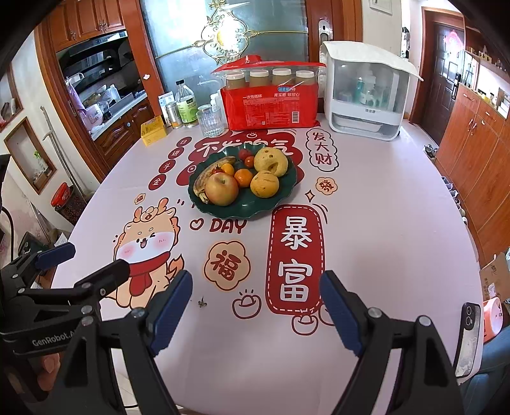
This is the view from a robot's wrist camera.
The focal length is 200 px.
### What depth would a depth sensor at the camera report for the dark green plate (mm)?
Estimated at 369 millimetres.

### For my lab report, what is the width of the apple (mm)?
Best guess: 64 millimetres.

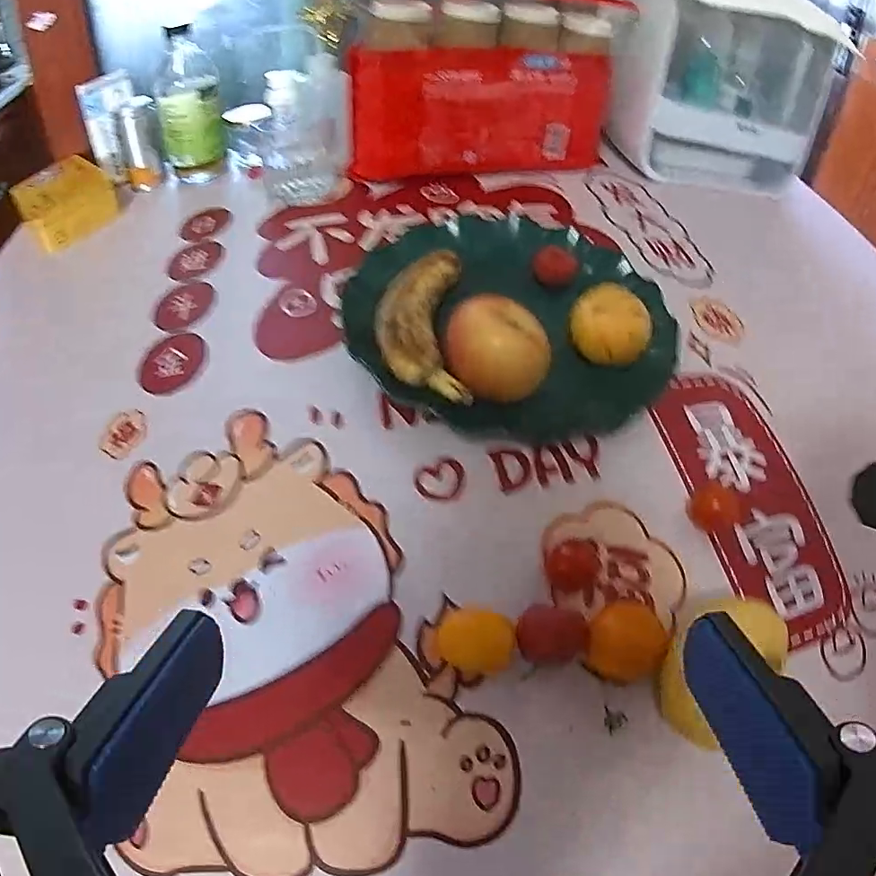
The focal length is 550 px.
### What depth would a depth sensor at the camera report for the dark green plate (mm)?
Estimated at 321 millimetres.

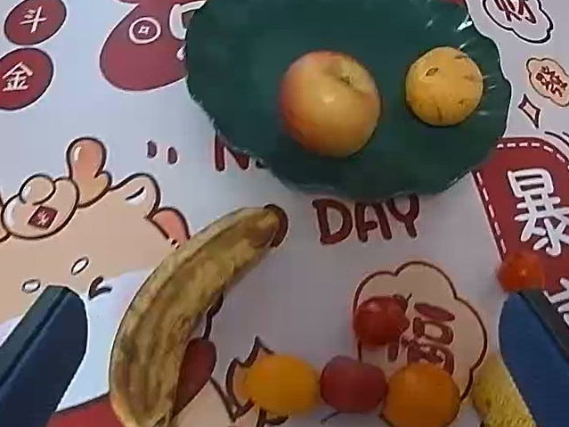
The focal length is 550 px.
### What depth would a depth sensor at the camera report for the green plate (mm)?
Estimated at 407 millimetres.

